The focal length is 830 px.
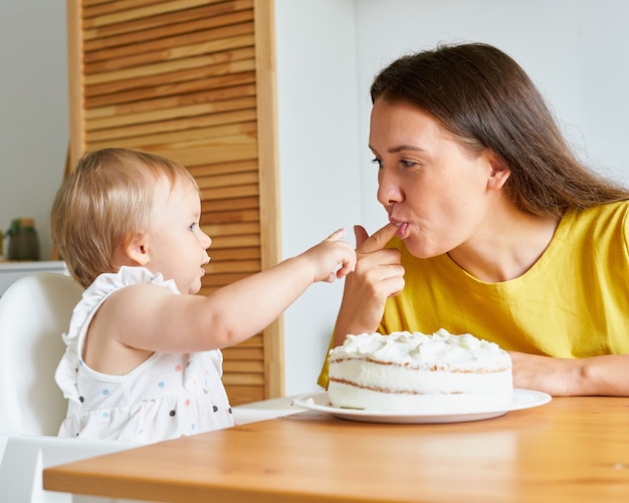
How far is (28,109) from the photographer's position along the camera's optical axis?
418 cm

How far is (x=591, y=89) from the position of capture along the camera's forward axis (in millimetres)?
3070

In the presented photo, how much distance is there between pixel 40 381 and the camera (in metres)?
1.27

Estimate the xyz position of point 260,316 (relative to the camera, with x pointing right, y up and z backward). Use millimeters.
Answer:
(-70, -84, -1067)

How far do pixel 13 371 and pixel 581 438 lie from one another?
82cm

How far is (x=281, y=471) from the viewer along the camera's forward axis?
64 centimetres

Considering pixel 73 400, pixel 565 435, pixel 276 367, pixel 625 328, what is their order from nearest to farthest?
pixel 565 435 < pixel 73 400 < pixel 625 328 < pixel 276 367

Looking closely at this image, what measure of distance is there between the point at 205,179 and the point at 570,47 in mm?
1466

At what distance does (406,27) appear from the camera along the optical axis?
11.2 ft

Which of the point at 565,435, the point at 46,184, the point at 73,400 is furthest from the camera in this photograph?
the point at 46,184

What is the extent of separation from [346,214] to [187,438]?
8.63ft

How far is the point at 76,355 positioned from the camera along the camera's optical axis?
1.21 m

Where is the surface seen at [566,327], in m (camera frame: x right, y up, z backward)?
(0.47, -0.14, -1.54)

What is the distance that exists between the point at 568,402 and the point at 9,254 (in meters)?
3.36

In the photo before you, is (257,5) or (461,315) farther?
(257,5)

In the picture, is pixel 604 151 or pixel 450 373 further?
pixel 604 151

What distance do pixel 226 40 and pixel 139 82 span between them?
456mm

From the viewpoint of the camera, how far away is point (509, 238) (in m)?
1.62

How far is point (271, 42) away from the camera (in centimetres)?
299

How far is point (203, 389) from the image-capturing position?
1.28 m

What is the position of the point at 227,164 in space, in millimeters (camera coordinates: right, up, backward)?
(-327, 329, -3107)

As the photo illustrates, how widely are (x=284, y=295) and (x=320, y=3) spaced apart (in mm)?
2449

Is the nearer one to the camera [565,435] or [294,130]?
[565,435]
